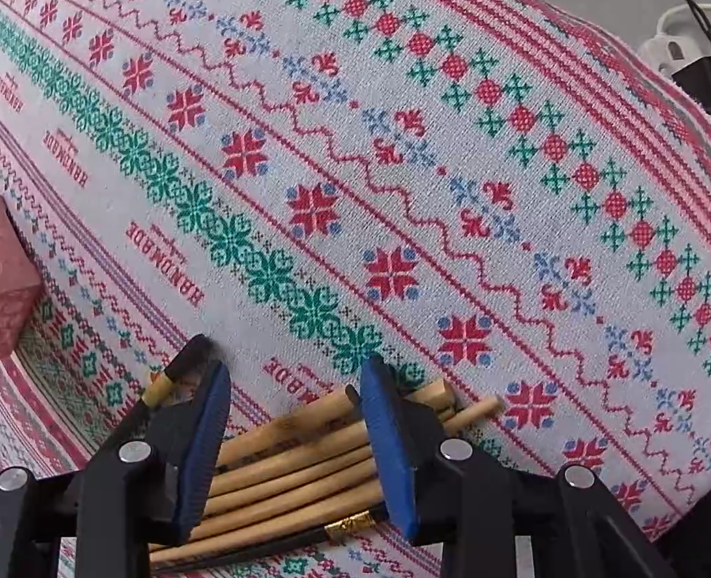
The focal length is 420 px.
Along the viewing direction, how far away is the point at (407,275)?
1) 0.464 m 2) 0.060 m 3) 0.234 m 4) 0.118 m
4)

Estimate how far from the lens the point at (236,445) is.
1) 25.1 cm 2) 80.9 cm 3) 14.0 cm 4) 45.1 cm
3)

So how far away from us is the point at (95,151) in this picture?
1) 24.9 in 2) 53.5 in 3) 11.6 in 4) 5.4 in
4)

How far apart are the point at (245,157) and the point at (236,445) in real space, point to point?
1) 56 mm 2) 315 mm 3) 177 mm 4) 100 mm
4)

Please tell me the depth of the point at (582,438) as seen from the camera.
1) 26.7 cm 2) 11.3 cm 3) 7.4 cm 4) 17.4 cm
2)

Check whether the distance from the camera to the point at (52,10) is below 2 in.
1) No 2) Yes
1)

